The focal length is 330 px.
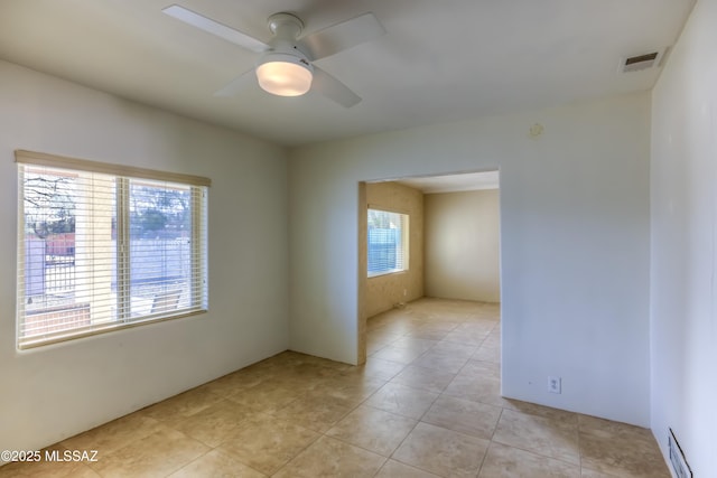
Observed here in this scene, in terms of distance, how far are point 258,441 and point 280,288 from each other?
1970 millimetres

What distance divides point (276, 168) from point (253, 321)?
71.6 inches

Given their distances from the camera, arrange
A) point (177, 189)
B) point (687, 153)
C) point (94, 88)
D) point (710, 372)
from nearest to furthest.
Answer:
point (710, 372), point (687, 153), point (94, 88), point (177, 189)

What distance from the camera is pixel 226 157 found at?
11.4ft

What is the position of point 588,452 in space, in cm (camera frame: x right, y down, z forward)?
(152, 141, 221)

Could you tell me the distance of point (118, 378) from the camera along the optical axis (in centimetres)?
263

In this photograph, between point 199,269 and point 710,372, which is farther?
point 199,269

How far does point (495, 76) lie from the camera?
2287 millimetres

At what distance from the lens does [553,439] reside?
2355 millimetres

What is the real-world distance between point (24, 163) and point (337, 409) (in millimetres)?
2843

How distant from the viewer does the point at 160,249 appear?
2.96 meters

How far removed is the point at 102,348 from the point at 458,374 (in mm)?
3189

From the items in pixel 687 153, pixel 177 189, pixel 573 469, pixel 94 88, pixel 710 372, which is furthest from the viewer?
pixel 177 189

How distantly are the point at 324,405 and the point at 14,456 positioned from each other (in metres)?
2.03

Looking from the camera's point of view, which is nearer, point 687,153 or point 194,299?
point 687,153

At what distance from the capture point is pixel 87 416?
8.09 ft

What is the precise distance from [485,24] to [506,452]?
259cm

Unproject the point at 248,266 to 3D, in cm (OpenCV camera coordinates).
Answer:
(-122, 31, 371)

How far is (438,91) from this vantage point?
2.53 meters

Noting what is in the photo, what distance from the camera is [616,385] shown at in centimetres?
256

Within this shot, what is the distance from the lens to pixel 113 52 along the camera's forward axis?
6.53 feet

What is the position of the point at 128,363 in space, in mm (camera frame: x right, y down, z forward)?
(-1853, 1001, 2695)

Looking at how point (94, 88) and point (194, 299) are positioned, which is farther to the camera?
point (194, 299)
